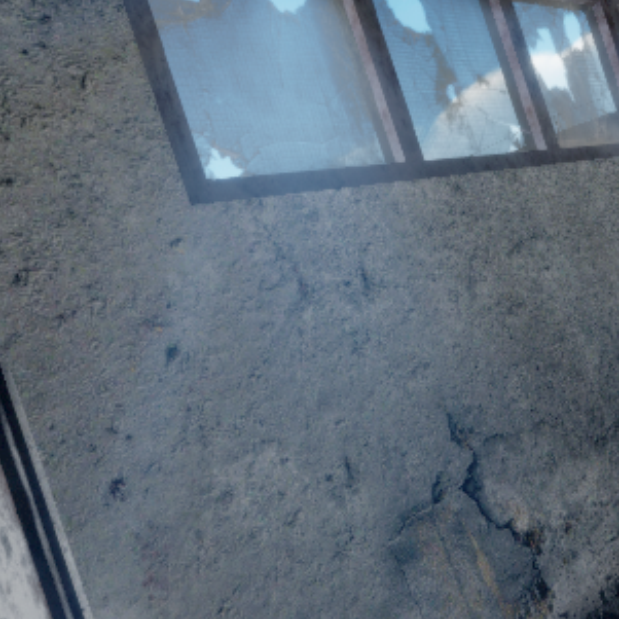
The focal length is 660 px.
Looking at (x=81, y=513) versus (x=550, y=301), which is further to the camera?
(x=550, y=301)

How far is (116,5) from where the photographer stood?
2.58 meters

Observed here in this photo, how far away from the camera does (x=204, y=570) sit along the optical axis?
2140 mm

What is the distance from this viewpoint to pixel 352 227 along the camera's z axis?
2991 millimetres

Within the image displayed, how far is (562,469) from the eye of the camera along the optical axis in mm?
3415

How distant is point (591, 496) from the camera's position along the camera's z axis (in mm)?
3502

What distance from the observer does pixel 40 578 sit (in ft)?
6.62

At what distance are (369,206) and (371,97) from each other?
0.72 metres

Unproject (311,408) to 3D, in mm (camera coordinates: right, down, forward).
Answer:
(6, 404, 2586)

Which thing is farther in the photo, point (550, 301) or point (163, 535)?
point (550, 301)

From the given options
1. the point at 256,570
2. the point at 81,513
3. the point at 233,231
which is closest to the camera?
the point at 81,513

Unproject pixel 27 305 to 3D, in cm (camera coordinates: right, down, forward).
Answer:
(-89, 0, 206)

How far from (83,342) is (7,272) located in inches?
12.2

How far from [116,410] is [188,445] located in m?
0.28

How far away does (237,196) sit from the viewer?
2.72 meters

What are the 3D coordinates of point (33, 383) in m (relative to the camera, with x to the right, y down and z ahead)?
(-0.85, 0.24, 2.00)

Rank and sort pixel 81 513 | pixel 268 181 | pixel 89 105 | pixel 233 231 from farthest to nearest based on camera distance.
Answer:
pixel 268 181 → pixel 233 231 → pixel 89 105 → pixel 81 513

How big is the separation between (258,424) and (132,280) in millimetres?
688

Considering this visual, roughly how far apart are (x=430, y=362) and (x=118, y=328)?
1482 millimetres

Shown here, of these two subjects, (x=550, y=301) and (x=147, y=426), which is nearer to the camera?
(x=147, y=426)

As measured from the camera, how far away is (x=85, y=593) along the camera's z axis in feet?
6.24

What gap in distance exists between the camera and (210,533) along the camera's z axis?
7.19ft

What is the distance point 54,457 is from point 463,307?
208cm
